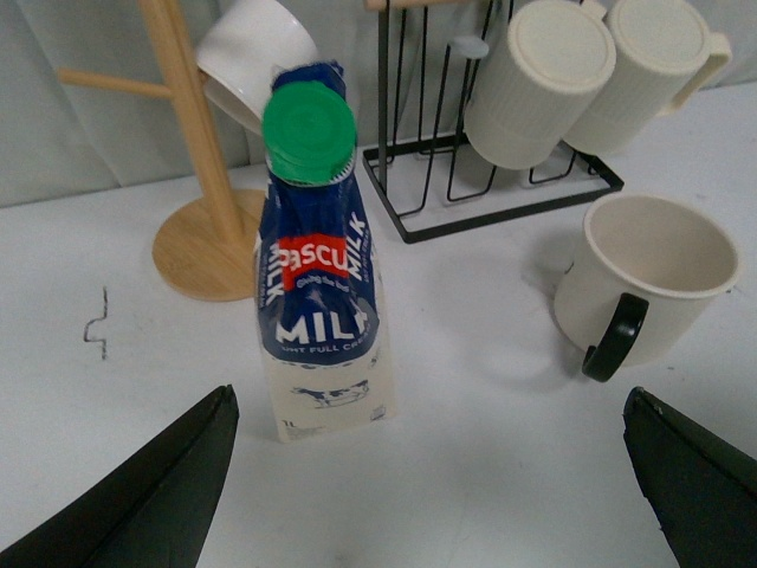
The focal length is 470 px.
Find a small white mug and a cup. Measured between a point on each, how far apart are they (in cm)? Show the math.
Small white mug: pixel (653, 260), depth ≈ 34.4 cm
Cup: pixel (545, 70), depth ≈ 29.6 cm
Gap across the image ≈ 15.2 cm
Depth gap = 34.4 − 29.6 = 4.8 cm
Distance = √(gap across the image² + depth gap²) = √(15.2² + 4.8²) = 15.9 cm
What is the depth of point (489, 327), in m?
0.353
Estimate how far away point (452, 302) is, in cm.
36.9
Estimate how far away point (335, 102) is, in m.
0.150
